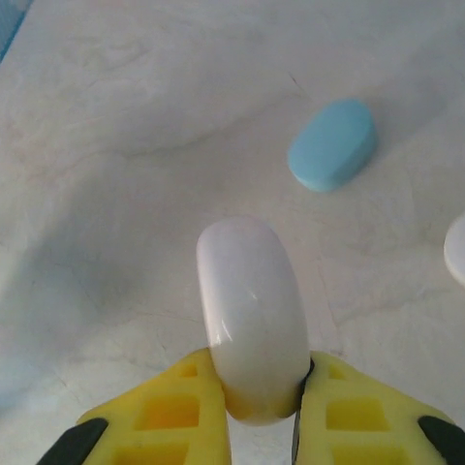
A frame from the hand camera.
What would you say the width of the light blue oval case is?
6 cm
Camera-to-light blue oval case range?
23 cm
